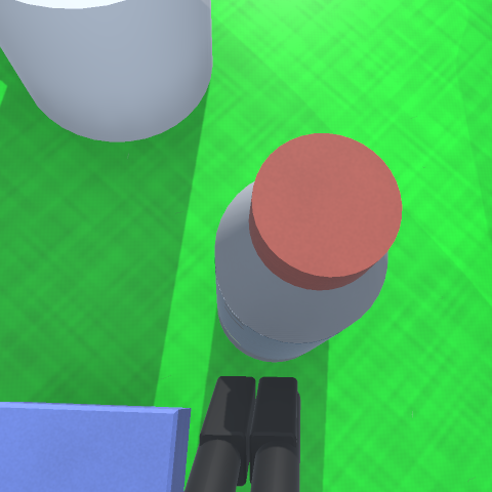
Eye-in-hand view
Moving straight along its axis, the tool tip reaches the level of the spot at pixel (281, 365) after 75 millimeters.
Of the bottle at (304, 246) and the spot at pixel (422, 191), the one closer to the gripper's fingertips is the bottle at (304, 246).
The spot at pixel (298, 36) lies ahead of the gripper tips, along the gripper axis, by 149 millimeters.
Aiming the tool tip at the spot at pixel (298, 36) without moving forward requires 9 millimeters right and 101 millimeters up.
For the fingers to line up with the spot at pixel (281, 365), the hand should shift 3 millimeters right.
